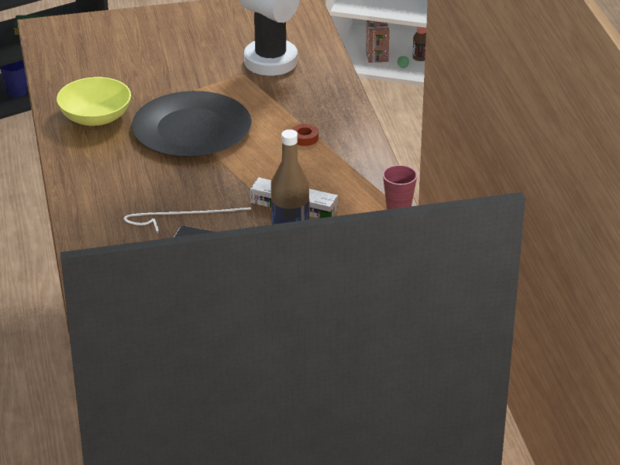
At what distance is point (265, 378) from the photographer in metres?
3.032

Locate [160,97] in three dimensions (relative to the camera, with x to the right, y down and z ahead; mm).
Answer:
(-345, -311, 3960)

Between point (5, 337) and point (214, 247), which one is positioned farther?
point (5, 337)

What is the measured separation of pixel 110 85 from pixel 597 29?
3.965 ft

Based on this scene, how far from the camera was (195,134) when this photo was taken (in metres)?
3.855

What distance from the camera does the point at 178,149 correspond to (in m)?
3.792

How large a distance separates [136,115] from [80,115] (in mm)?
133

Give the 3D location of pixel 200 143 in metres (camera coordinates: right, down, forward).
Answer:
(-0.244, -0.197, 3.825)

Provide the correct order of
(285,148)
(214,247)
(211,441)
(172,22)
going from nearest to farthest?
(214,247)
(211,441)
(285,148)
(172,22)

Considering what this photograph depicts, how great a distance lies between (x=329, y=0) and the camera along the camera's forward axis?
211.41 inches

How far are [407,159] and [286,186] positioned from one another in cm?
181.7

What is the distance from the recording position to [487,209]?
2.915 m

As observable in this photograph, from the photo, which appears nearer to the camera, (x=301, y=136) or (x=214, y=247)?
(x=214, y=247)

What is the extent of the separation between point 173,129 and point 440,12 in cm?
90.1

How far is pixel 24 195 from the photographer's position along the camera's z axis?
4.988 m

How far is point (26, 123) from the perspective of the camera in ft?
17.373

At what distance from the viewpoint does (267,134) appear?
152.06 inches
